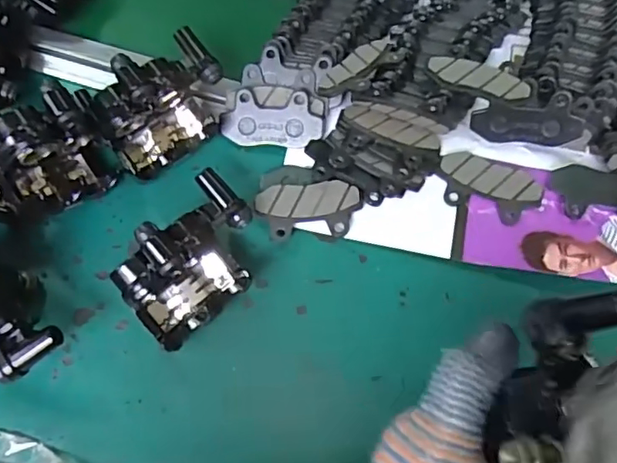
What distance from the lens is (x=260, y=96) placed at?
0.416 m

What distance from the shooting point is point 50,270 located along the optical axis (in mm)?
385

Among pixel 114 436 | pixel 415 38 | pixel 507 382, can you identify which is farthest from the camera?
pixel 415 38

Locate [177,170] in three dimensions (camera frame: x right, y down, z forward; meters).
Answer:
(-0.094, -0.043, 0.410)

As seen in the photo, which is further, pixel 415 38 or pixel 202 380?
pixel 415 38

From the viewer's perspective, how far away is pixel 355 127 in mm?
399

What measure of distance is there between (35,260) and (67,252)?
0.067 ft

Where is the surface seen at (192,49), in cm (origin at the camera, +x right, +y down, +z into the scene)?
(-8.3, -13.0, 40.7)

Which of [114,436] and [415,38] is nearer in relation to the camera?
[114,436]

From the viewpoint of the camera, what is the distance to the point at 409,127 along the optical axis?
410mm

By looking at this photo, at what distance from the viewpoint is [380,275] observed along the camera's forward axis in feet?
1.268

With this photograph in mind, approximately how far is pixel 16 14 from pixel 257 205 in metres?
0.248

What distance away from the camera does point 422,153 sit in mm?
398

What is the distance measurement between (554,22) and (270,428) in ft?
1.171

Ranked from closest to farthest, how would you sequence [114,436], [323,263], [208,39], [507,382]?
[507,382]
[114,436]
[323,263]
[208,39]

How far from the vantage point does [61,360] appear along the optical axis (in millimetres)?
358

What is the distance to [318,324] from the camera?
37.2 cm

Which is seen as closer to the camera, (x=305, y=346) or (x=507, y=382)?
(x=507, y=382)

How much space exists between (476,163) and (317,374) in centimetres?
18.3

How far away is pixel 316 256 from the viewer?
1.272 feet

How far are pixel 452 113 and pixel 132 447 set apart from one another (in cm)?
30.2

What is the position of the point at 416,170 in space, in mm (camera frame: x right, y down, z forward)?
(74, -42, 393)

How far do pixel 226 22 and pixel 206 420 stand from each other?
32.0 centimetres
